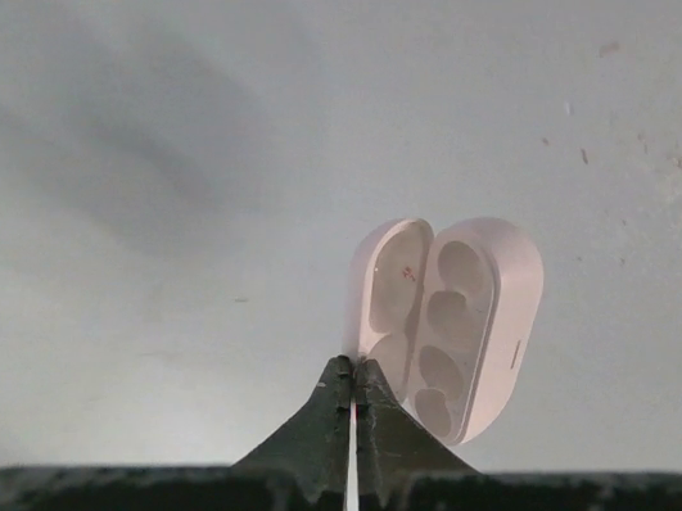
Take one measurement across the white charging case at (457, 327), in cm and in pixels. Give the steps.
Real size ≈ 4.6 cm
Edge pixels: (348, 297), (525, 346)
Apparent size = √((525 − 348)² + (346 − 297)²) = 184 px
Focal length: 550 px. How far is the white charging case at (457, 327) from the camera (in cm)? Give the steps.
Depth = focal length × real size ÷ apparent size = 550 × 4.6 ÷ 184 = 13.8 cm
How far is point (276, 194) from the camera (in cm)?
19.9
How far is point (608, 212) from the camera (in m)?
0.218
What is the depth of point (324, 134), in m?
0.191
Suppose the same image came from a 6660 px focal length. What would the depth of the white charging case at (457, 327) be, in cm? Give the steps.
Depth = focal length × real size ÷ apparent size = 6660 × 4.6 ÷ 184 = 166.5 cm
